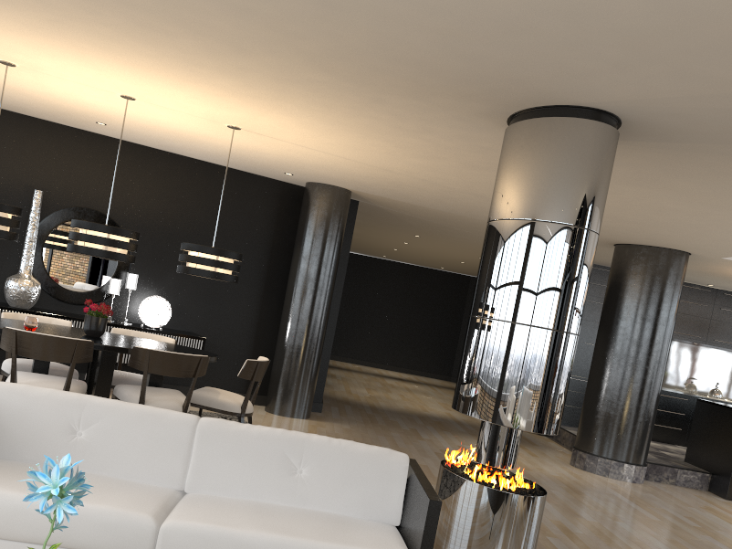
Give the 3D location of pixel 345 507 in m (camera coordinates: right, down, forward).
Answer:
(-0.09, 1.03, 3.49)

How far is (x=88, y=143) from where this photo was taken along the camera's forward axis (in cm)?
891

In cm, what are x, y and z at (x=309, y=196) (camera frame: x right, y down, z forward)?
(-65, -89, 948)

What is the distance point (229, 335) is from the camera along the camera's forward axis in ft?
31.7

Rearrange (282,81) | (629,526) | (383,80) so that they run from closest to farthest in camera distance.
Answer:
(383,80), (282,81), (629,526)

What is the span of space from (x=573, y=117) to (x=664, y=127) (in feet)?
1.77

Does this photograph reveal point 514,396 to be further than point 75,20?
No

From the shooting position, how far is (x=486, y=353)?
471cm

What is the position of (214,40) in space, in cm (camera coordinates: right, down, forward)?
(-85, -131, 472)

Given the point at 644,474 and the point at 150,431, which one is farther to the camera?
the point at 644,474

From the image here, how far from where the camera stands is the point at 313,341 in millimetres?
9386

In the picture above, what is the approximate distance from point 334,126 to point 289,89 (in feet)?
2.98

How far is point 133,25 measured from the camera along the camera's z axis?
4736 mm

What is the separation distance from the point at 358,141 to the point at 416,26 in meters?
2.85

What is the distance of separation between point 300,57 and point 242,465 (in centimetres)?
241

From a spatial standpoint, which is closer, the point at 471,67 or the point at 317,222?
the point at 471,67

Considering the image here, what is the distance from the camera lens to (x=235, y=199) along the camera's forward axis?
964 centimetres

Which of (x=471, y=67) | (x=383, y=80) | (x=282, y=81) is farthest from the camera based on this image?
(x=282, y=81)

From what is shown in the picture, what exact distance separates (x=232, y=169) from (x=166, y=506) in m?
6.86

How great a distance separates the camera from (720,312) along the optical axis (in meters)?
12.4

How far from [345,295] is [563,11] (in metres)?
17.0

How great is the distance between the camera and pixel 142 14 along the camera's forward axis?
4505 millimetres

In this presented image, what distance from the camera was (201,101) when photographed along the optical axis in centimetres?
638
